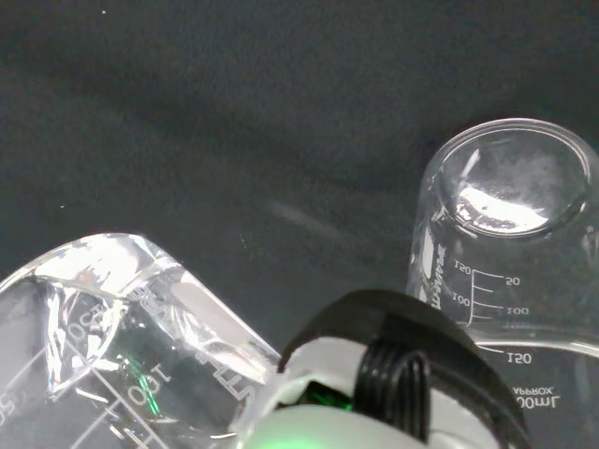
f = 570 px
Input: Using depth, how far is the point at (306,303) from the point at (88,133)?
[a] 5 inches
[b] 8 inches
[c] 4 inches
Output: a
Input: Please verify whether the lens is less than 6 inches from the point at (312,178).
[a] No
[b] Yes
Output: a
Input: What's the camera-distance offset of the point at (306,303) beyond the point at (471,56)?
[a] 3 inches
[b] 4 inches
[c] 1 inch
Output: b
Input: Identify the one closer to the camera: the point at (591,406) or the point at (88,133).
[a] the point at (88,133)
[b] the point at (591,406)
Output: b
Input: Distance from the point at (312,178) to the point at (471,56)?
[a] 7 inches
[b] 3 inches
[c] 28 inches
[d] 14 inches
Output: b
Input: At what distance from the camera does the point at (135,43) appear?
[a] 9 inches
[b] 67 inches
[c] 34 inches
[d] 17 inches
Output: a
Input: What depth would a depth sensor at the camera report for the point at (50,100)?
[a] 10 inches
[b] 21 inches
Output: a
